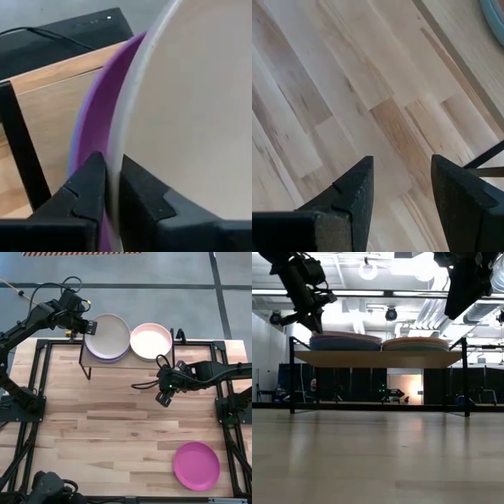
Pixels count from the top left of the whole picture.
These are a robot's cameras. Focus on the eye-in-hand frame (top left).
camera to the cream plate at column 237, row 98 distance pls
Answer in centimetres.
15.1 cm.
Estimate how far the cream plate at column 237, row 98 lies from the spot at pixel column 169, row 108 in the physical scene. Answer in centimetres.
4.6 cm.
I'd like to know how much farther the spot at pixel column 74, row 10 is than the spot at pixel column 242, row 102 from where the camera is. Answer in centimetres.
111.5 cm.
How far is the spot at pixel column 240, row 190 from me, looking through this camera? Answer in centimetres.
16.2 cm.
Looking at this photo, what's the depth of the spot at pixel column 169, row 108? Answer in centimetres.
12.5 cm.
Which object has the greater depth, the spot at pixel column 230, row 186 or the spot at pixel column 111, row 227?
The spot at pixel column 230, row 186.
What's the spatial distance between the spot at pixel column 240, row 190 and the spot at pixel column 242, row 102? Answer in centimetres.
4.9 cm.
Let me know the depth of the spot at pixel column 200, row 213. Answer in centimetres.
6.5 cm.
